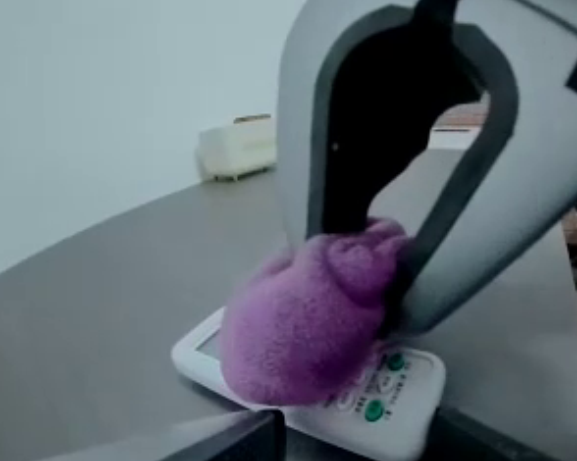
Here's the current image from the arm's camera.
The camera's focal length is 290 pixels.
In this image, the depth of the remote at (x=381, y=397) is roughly nine centimetres.
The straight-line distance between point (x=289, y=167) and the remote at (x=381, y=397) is nine centimetres.
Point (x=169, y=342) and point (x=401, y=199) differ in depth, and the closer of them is point (x=169, y=342).
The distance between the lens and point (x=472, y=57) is seven centimetres.
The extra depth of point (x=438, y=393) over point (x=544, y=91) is three centimetres.
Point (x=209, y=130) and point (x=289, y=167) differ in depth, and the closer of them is point (x=289, y=167).
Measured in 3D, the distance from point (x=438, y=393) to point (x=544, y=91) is ten centimetres.
